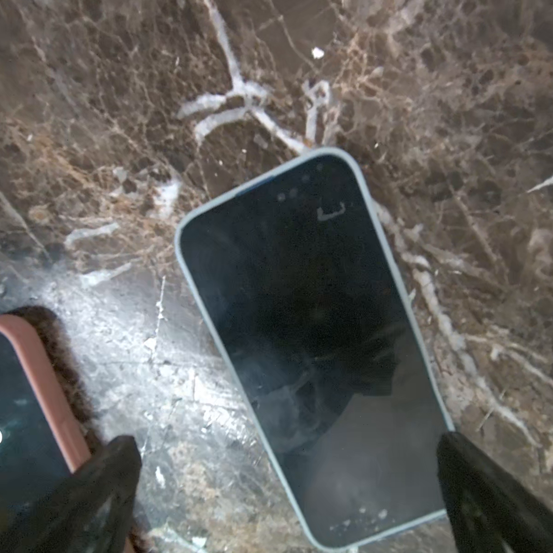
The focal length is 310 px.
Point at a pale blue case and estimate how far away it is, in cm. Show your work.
Position in the image: (316, 344)
Edges: (239, 387), (415, 319)
Apparent size = sqrt((415 - 239)^2 + (387 - 319)^2) = 189 px
True size: about 7.4 cm
Depth = focal length * true size / apparent size = 310 * 7.4 / 189 = 12.1 cm
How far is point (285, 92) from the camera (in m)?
0.118
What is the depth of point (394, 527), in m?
0.140
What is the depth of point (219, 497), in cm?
14.4
